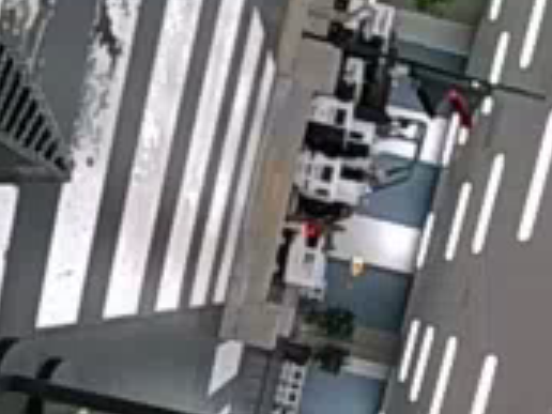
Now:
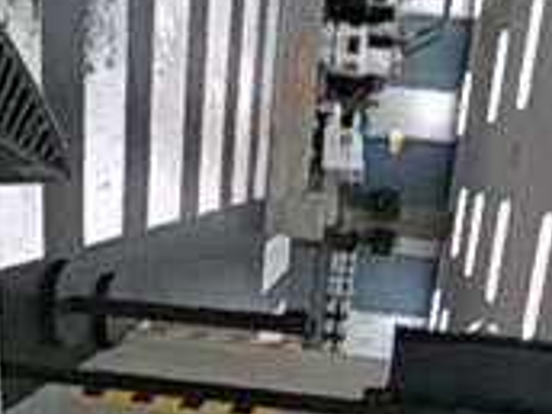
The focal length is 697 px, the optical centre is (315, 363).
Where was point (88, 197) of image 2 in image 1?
[47, 283]
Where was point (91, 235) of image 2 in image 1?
[44, 320]
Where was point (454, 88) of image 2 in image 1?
[417, 224]
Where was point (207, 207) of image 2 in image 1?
[165, 305]
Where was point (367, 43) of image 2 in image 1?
[339, 173]
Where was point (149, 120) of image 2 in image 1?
[121, 218]
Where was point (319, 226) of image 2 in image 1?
[273, 336]
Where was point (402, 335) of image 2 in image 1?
out of view
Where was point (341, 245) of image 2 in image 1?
[293, 357]
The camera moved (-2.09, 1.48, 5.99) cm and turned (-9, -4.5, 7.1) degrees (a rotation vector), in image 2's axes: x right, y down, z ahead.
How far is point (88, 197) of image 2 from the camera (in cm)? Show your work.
Same point in image 1: (47, 283)
Lens distortion: small
Without the rotation = (47, 283) rotated by (9, 4.5, -7.1) degrees = (87, 204)
Disparity in y = 204 - 197 = 7 px, too small to triangulate
Depth by eye ~ 264.7 cm
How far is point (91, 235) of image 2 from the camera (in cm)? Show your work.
Same point in image 1: (44, 320)
Lens distortion: small
Without the rotation = (44, 320) rotated by (9, 4.5, -7.1) degrees = (91, 242)
Disparity in y = 242 - 235 = 7 px, too small to triangulate
Depth by eye ~ 272.1 cm
